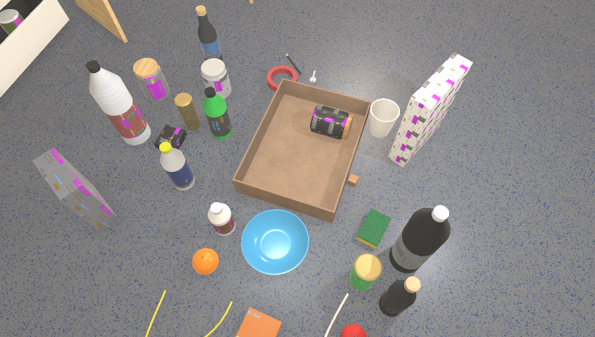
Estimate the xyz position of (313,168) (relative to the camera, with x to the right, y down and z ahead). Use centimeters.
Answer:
(5.0, 0.1, 118.4)

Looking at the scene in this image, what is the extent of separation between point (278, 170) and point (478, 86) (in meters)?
0.760

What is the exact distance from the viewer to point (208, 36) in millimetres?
1271

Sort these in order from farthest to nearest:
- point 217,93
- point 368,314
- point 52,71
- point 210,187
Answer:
point 52,71 > point 217,93 > point 210,187 > point 368,314

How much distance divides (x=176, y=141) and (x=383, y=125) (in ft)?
2.096

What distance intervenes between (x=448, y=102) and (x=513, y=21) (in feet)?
2.295

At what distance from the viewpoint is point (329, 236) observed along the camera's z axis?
108.1 centimetres

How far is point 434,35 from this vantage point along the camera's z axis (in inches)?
57.71

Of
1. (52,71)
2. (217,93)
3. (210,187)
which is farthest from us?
(52,71)

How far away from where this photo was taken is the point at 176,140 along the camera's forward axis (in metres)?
1.210

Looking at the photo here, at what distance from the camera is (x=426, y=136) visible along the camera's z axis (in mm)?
1179

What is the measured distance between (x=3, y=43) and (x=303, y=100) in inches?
39.99

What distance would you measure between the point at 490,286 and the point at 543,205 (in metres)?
0.310

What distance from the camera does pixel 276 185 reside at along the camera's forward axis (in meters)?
1.157

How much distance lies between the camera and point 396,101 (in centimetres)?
131.3

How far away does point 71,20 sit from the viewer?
60.01 inches

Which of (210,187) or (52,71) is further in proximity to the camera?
(52,71)

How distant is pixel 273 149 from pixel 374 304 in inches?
21.20

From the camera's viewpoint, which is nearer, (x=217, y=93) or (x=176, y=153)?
(x=176, y=153)

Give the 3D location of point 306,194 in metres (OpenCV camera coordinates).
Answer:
(0.026, 0.078, 1.141)

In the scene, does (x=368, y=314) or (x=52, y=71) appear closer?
(x=368, y=314)

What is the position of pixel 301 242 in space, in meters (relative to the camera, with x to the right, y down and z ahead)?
(0.011, 0.202, 1.055)

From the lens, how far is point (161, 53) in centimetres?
143.2
